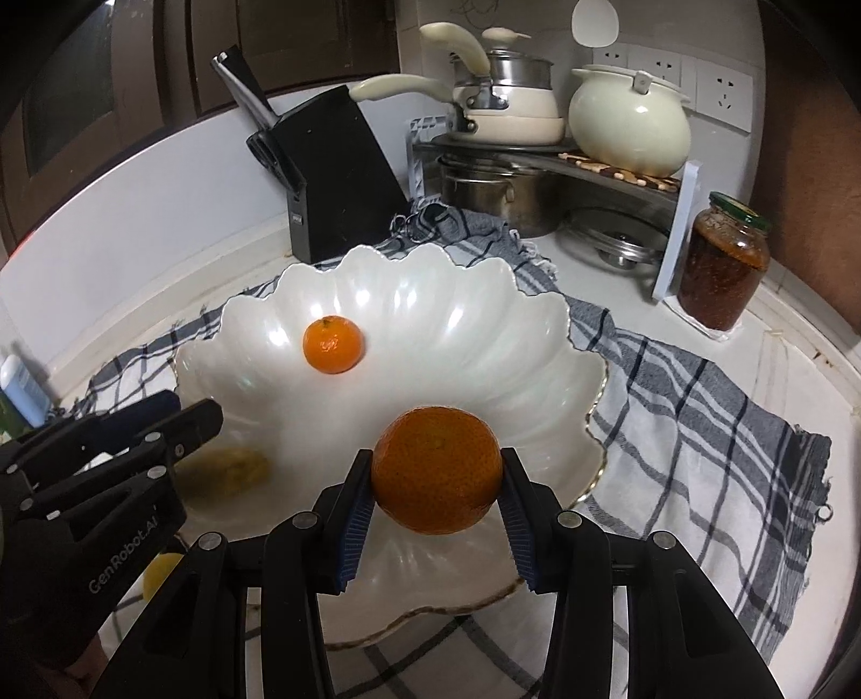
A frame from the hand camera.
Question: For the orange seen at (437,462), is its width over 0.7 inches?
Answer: yes

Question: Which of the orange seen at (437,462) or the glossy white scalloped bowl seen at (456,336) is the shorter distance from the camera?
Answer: orange

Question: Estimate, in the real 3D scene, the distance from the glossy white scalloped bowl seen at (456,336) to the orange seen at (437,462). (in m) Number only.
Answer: 0.180

